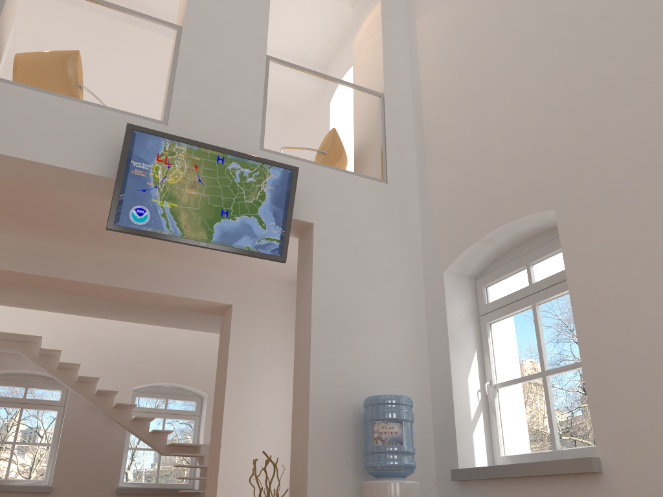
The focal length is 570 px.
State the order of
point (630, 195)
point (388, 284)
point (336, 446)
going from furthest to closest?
point (388, 284) → point (336, 446) → point (630, 195)

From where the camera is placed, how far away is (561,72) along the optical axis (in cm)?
416

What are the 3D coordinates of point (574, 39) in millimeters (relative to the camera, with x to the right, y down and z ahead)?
(1738, -1498, 4105)

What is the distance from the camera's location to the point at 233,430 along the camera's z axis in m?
6.47

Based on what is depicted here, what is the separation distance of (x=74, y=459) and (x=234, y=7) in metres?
7.42

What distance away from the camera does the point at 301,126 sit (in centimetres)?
539

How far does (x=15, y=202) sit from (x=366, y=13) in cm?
442

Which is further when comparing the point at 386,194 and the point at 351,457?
the point at 386,194

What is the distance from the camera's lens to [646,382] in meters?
3.12

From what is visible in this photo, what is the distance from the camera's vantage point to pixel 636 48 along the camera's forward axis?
11.8 ft

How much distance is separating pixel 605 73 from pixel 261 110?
9.31 feet

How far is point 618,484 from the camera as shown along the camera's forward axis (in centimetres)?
315

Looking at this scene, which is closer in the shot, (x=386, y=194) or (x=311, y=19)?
(x=386, y=194)

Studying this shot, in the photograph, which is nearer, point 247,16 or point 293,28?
point 247,16

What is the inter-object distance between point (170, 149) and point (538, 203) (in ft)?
9.09

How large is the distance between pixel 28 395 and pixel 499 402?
9730mm

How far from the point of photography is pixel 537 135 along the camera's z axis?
4.27m

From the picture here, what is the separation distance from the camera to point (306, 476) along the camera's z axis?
4178 mm

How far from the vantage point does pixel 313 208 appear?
16.6 ft

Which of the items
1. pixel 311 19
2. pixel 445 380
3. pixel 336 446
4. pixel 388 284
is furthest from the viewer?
pixel 311 19

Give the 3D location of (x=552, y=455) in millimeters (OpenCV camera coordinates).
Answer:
(1541, 1441, 4001)

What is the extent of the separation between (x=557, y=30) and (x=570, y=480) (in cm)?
315

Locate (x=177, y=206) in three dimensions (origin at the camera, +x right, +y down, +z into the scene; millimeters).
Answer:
(-1176, -323, 4372)
